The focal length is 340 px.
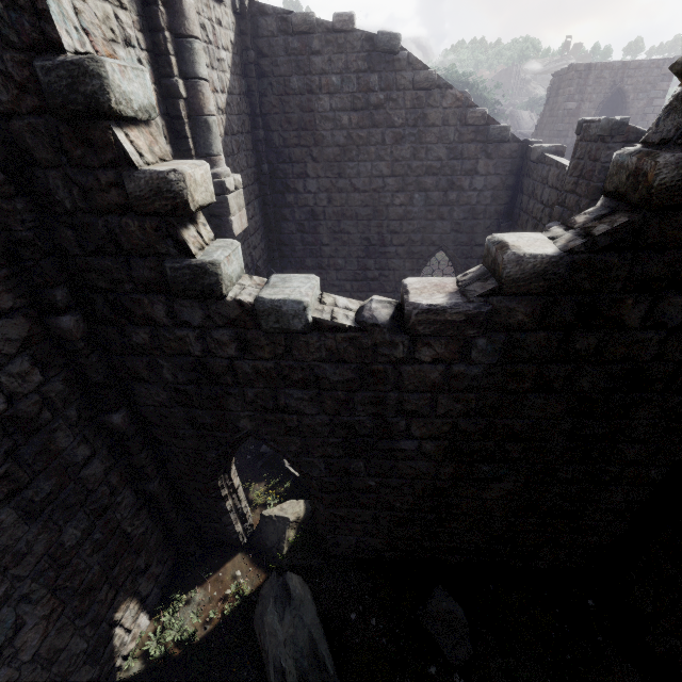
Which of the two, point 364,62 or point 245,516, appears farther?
point 364,62

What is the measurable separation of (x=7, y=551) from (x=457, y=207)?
13348mm

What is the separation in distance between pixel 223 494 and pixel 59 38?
21.8ft

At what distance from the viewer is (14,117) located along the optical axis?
3.43 metres

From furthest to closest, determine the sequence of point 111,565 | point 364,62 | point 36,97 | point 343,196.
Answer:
point 343,196, point 364,62, point 111,565, point 36,97

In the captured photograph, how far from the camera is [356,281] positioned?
13789 millimetres

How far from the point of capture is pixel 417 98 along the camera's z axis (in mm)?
10484

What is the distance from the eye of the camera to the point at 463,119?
420 inches

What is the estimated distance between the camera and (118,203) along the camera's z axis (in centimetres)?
375

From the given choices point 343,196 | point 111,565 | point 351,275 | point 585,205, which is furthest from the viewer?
point 351,275

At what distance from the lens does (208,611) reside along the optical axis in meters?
6.71

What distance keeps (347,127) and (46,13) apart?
9425 mm

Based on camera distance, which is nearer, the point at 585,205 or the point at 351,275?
the point at 585,205

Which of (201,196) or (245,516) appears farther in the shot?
(245,516)

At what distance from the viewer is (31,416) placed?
4.13 m

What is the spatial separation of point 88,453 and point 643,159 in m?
7.62

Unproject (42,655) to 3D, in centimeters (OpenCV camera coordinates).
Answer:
(-379, 399, 432)

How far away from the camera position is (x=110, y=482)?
5398mm

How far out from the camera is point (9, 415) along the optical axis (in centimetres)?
388

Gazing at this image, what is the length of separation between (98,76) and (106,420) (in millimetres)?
4335

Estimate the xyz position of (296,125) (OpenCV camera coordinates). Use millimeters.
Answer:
(-1445, -7050, 11141)

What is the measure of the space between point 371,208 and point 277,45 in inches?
214

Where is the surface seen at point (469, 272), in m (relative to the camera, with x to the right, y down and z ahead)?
(1.67, -0.89, 4.43)
